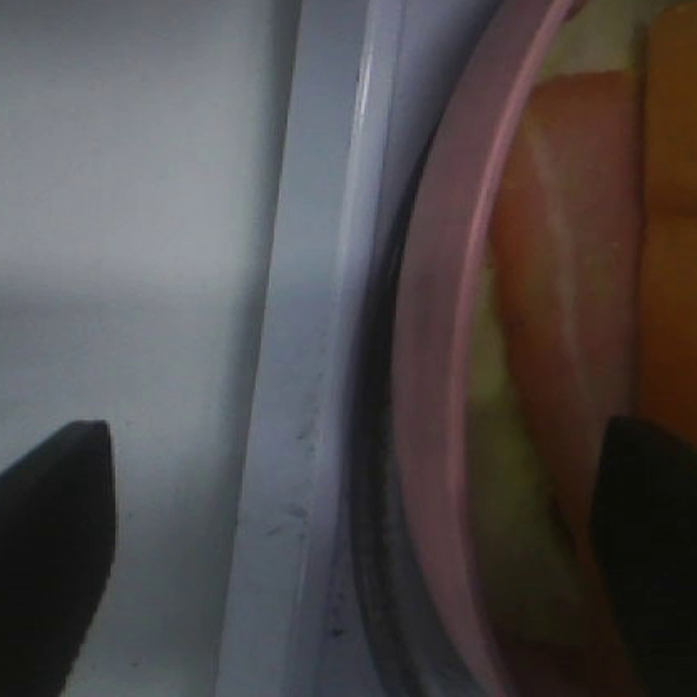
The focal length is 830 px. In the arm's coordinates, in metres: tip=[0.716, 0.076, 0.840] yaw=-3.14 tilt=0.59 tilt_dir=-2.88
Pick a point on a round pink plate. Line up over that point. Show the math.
Round pink plate: pixel (448, 315)
Spot straight below the gripper: (130, 321)
Gap right in the image ≈ 0.025 m
Gap up in the image ≈ 0.019 m
Image right, in the arm's axes = (cos(yaw), sin(yaw)) = (cos(-3.14), sin(-3.14)) = (-1.000, -0.002)
Image up, in the arm's axes = (-sin(yaw), cos(yaw)) = (0.002, -1.000)
Move = gap right × image right + gap up × image up = 0.025 × (-1.000, -0.002) + 0.019 × (0.002, -1.000) = (-0.025, -0.019) m
Goal = tip + move = (0.716, 0.076) + (-0.025, -0.019) = (0.691, 0.057) m
Distance to move = √((-0.025)² + (-0.019)²) = 0.031 m
Already lined up (within 0.02 m)? 0.031 ≥ 0.02, so no
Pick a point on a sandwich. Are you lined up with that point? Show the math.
Sandwich: pixel (691, 229)
Spot straight below the gripper: (130, 321)
Gap right in the image ≈ 0.078 m
Gap up in the image ≈ 0.029 m
Image right, in the arm's axes = (cos(yaw), sin(yaw)) = (cos(-3.14), sin(-3.14)) = (-1.000, -0.002)
Image up, in the arm's axes = (-sin(yaw), cos(yaw)) = (0.002, -1.000)
Move = gap right × image right + gap up × image up = 0.078 × (-1.000, -0.002) + 0.029 × (0.002, -1.000) = (-0.078, -0.029) m
Goal = tip + move = (0.716, 0.076) + (-0.078, -0.029) = (0.638, 0.047) m
Distance to move = √((-0.078)² + (-0.029)²) = 0.083 m
Lined up (within 0.02 m)? 0.083 ≥ 0.02, so no
